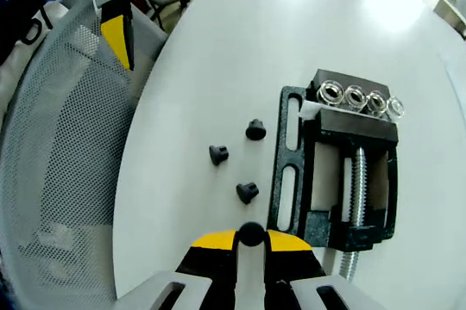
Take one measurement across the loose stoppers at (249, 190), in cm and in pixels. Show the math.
Physical size: about 1.9 cm
Edge pixels: (238, 196), (257, 186)
Apparent size = sqrt((257 - 238)^2 + (196 - 186)^2) = 21 px
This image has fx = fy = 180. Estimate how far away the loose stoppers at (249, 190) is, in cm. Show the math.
Depth = focal length * physical size / apparent size = 180 * 1.9 / 21 = 16.3 cm
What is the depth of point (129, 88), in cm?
22.4
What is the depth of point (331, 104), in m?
0.132
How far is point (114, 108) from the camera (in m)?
0.206
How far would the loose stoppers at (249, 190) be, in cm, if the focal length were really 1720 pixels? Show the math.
Depth = focal length * physical size / apparent size = 1720 * 1.9 / 21 = 155.6 cm
